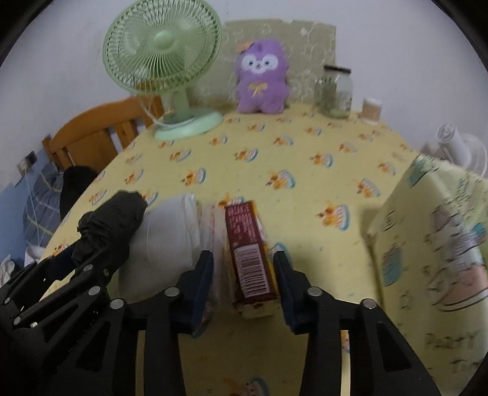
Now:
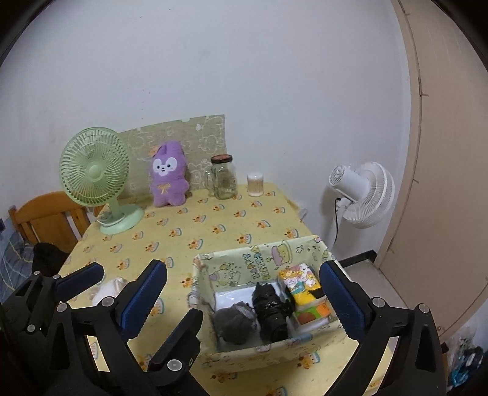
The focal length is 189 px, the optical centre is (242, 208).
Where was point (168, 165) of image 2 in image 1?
[266, 62]
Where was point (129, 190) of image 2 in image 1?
[200, 96]
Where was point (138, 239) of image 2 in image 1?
[219, 144]
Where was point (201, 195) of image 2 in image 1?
[303, 109]
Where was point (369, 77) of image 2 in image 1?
out of view
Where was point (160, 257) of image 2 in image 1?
[266, 170]
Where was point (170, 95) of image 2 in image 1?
out of view
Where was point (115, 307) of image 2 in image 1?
on the gripper
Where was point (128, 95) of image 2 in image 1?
out of view
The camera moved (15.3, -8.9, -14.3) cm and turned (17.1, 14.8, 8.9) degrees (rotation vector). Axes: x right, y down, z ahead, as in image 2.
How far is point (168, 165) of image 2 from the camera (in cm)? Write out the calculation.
Match in image 1: (266, 62)
Lens distortion: too large to triangulate
Depth by eye ~ 58.2 cm
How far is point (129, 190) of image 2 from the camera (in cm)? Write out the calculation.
Match in image 1: (200, 96)
Lens distortion: too large to triangulate
Depth by eye ~ 67.2 cm
